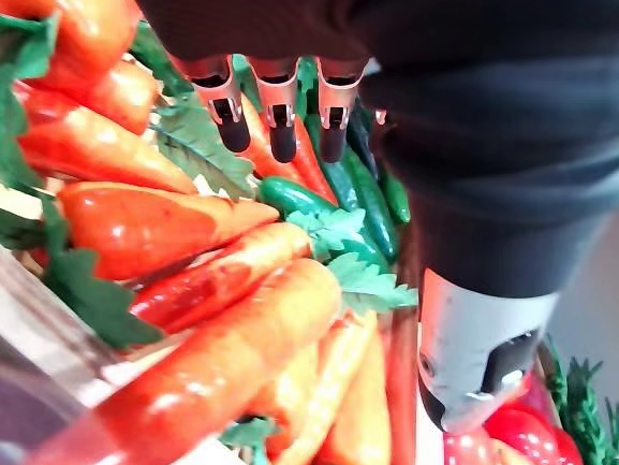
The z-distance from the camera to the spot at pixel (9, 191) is 14.3 cm.
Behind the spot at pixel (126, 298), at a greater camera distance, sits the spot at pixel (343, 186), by 23.8 cm.
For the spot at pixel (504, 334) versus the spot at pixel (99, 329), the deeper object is the spot at pixel (99, 329).
